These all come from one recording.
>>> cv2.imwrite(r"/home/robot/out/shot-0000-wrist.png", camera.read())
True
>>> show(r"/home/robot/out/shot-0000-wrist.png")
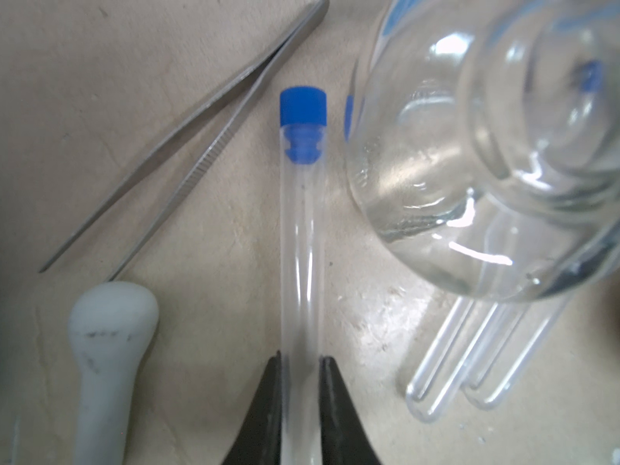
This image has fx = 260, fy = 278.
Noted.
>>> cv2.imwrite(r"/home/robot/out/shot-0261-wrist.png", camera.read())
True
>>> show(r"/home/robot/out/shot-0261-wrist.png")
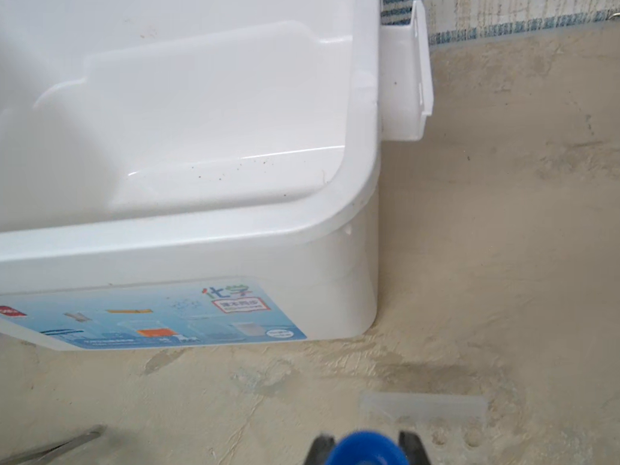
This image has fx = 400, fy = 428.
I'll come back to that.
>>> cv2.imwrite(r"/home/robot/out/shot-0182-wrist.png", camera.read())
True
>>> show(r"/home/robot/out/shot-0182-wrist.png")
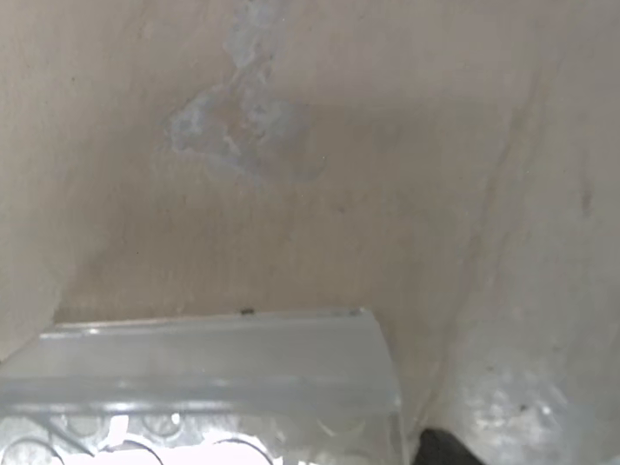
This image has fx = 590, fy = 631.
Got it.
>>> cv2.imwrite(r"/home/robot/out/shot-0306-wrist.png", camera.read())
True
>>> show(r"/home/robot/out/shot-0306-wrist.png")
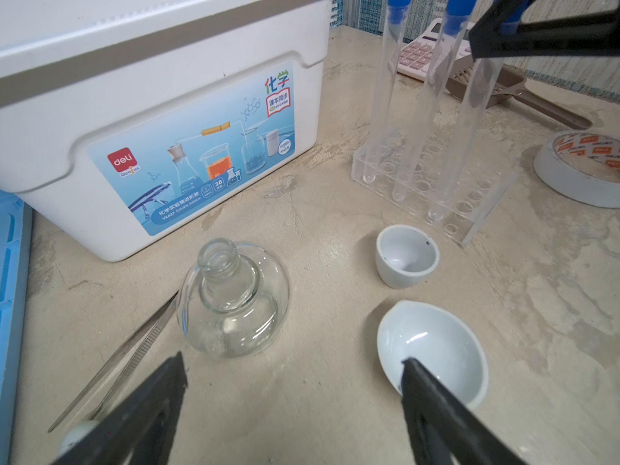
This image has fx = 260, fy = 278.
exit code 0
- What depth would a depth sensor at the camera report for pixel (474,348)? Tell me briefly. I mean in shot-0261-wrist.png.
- 26.7 cm or so.
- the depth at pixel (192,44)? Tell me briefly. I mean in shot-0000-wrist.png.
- Around 9.7 cm.
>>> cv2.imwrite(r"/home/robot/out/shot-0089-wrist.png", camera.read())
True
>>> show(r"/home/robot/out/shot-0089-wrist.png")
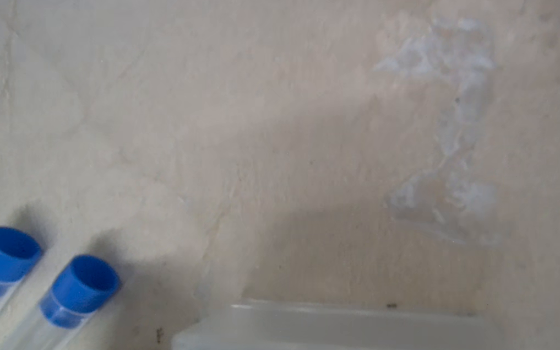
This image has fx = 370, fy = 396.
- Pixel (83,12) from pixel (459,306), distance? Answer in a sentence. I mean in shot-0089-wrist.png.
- My estimate is 14.7 cm.
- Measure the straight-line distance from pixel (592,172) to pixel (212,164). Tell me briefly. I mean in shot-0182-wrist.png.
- Somewhere around 7.4 cm.
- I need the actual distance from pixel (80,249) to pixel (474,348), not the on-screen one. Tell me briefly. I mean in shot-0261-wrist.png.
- Straight line: 23.4 cm.
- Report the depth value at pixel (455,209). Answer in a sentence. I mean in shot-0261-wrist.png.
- I'd estimate 33.0 cm.
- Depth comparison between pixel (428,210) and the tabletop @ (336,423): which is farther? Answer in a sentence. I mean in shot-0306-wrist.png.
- Pixel (428,210) is the farther one.
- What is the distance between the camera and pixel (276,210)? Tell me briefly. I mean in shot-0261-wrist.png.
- Maybe 15.0 cm.
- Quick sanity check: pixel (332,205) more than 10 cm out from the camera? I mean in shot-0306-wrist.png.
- Yep.
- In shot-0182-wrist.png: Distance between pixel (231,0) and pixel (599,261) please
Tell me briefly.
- Roughly 8.7 cm.
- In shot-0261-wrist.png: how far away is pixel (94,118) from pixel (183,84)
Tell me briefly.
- Looks like 10.0 cm.
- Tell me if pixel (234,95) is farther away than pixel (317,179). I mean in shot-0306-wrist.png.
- Nope.
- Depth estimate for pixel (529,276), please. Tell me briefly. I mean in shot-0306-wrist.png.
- Roughly 23.4 cm from the viewpoint.
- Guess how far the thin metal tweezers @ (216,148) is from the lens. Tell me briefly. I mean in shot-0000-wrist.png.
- 9.9 cm, roughly.
